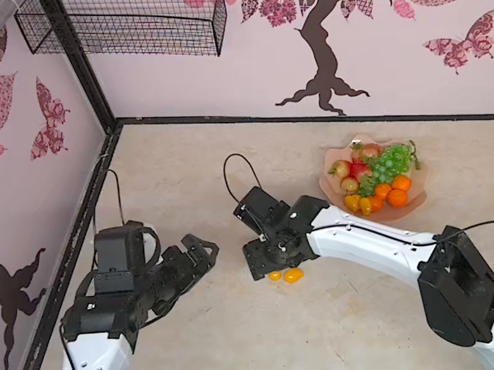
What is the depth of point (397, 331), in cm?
88.0
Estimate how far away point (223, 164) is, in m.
0.75
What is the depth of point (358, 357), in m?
0.85
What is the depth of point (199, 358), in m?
0.86
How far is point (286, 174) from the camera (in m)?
1.12
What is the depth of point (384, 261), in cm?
59.3
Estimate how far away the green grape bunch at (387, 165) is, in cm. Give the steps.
Physical size ≈ 14.5 cm
Edges: (360, 181), (414, 149)
Apparent size = √((414 − 360)² + (181 − 149)²) = 63 px
Focal length ≈ 460 px
Depth = focal length × physical size / apparent size = 460 × 14.5 / 63 = 105.9 cm
